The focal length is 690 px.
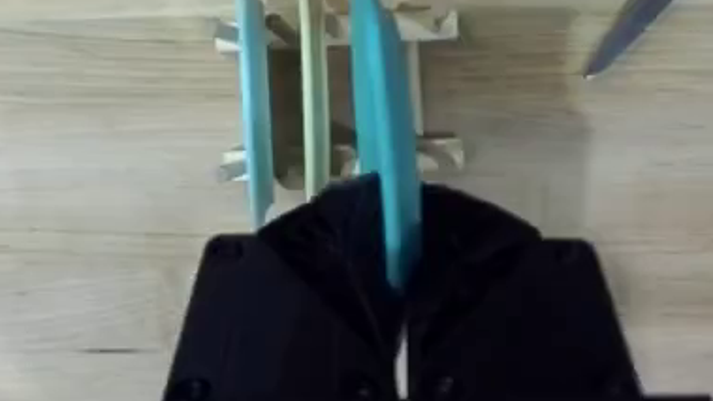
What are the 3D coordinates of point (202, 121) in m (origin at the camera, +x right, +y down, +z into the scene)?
(-0.084, -0.043, 0.378)

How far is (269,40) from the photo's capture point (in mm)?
350

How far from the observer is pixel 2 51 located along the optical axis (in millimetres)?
378

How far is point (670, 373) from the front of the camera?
38.7 cm

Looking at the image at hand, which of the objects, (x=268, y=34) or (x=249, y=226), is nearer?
(x=268, y=34)

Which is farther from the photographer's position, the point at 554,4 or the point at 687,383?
the point at 687,383

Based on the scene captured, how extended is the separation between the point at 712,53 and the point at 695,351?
0.17m

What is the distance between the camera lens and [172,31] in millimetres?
371

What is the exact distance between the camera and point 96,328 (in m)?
0.40

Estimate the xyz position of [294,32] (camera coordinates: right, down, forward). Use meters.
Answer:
(-0.031, -0.085, 0.346)

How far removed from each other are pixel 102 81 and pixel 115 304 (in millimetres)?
123

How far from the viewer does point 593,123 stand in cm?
36.7

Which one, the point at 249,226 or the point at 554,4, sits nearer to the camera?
the point at 554,4

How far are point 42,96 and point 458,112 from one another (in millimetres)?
226

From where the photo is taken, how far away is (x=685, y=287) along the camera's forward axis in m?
0.38

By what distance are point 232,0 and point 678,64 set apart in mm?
243

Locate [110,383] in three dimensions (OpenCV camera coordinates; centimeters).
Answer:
(-13.8, 10.2, 40.4)

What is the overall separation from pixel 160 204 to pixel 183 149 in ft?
0.11

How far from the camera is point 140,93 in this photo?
0.38 metres

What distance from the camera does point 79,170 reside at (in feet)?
1.26

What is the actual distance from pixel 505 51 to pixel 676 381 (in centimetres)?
20.9
